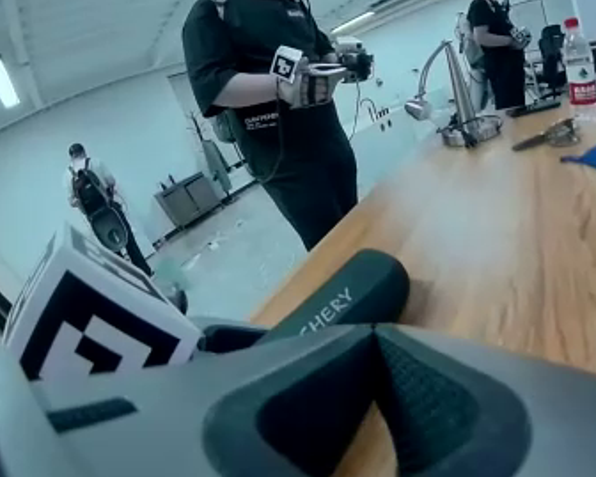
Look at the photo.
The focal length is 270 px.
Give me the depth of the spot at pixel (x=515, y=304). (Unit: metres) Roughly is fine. In camera coordinates, the spot at pixel (x=515, y=304) has a depth of 0.17m.
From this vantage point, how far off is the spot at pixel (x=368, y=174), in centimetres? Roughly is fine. In camera coordinates, the spot at pixel (x=368, y=174) has a depth of 302cm.
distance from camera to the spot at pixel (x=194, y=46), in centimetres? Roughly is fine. From where the picture was taken, the spot at pixel (x=194, y=46) is about 59cm away.
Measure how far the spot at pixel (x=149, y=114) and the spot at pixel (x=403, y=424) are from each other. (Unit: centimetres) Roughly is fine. The estimated distance from the spot at pixel (x=403, y=424) to the spot at pixel (x=149, y=114) is 508cm.
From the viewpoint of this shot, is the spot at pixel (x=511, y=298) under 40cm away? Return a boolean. true
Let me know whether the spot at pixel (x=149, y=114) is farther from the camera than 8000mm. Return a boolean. false
